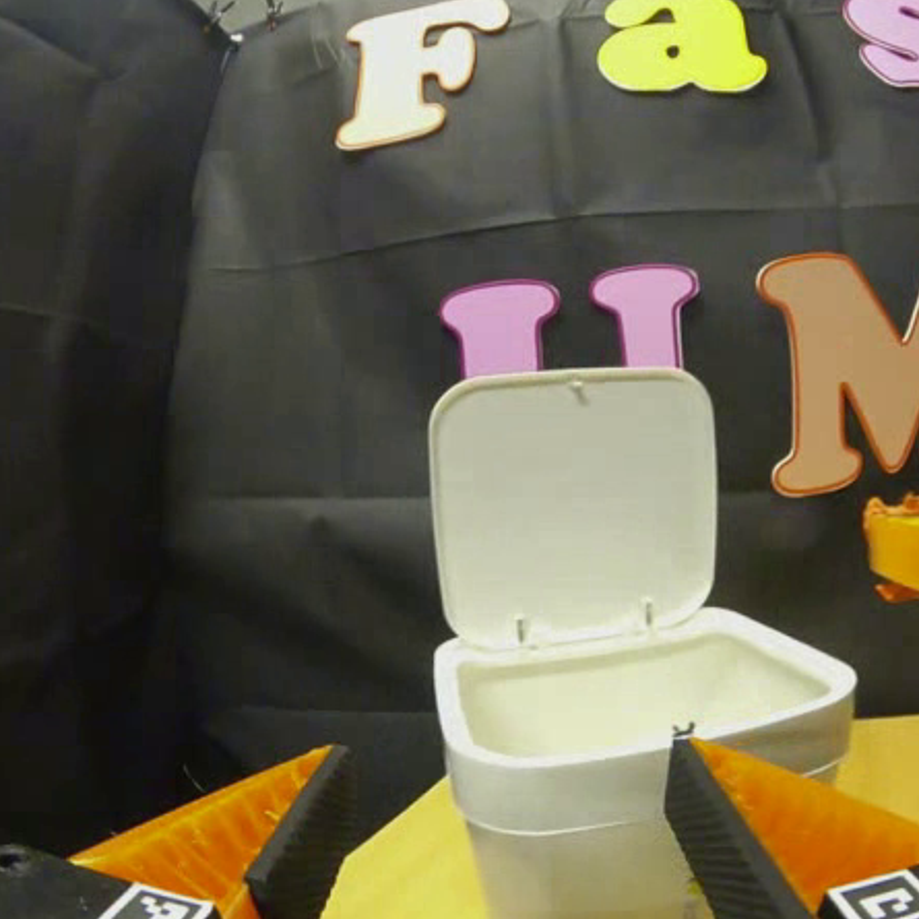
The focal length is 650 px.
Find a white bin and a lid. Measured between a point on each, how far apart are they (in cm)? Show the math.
White bin: pixel (593, 661), depth ≈ 41.6 cm
Lid: pixel (575, 449), depth ≈ 40.6 cm
Offset across the image ≈ 16.5 cm
Depth offset = 41.6 - 40.6 = 1.0 cm
Distance = √(offset across the image² + depth offset²) = √(16.5² + 1.0²) = 16.5 cm
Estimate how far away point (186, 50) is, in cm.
77.4
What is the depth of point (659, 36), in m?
0.727
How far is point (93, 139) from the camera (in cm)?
61.1
